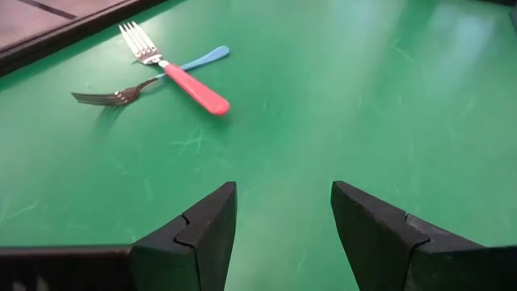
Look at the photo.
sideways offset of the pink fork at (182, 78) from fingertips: Left: 90 mm.
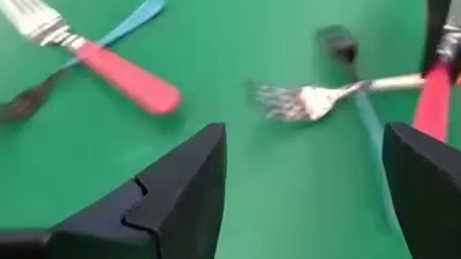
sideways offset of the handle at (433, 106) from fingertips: Right: 85 mm.
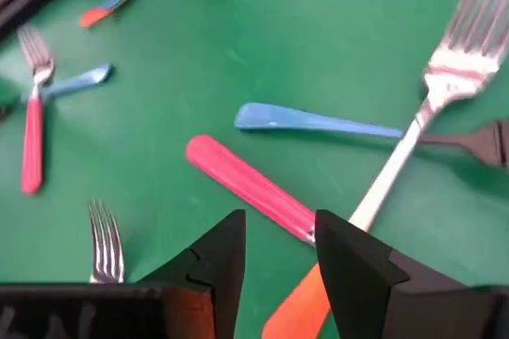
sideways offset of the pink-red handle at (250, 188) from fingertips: Left: 12 mm.
